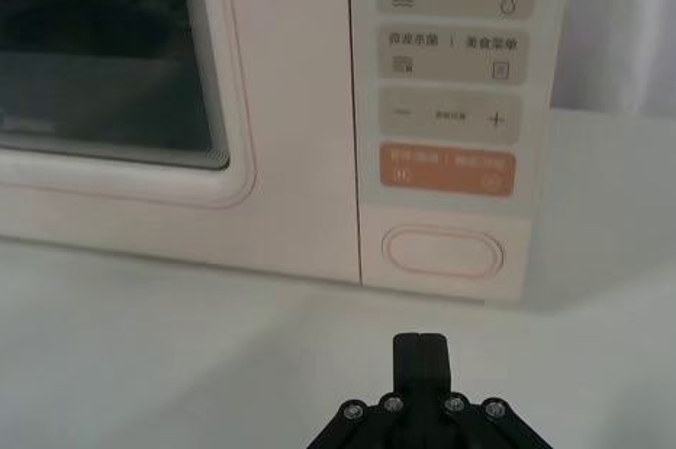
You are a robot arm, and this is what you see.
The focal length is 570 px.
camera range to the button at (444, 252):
27 centimeters.
